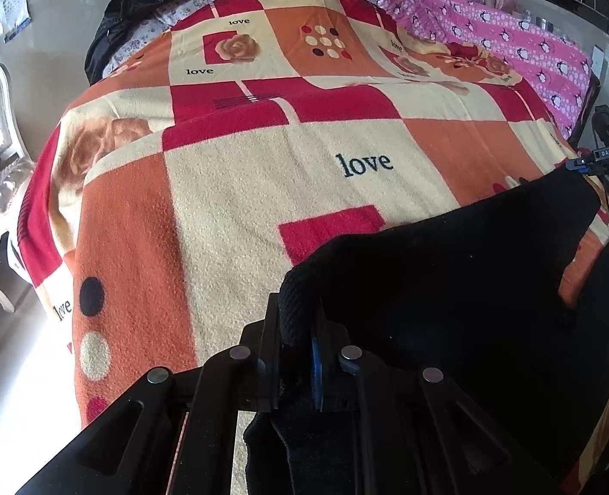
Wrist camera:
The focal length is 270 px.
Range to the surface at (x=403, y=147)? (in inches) It's roughly 10 in from the lens.
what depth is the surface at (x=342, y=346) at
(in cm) It's 8 cm away.
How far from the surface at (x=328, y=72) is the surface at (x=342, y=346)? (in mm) approx 588 mm
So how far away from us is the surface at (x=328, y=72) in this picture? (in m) Its depth is about 0.49 m.
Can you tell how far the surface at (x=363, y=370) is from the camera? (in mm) About 68 mm.
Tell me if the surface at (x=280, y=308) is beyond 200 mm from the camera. No.
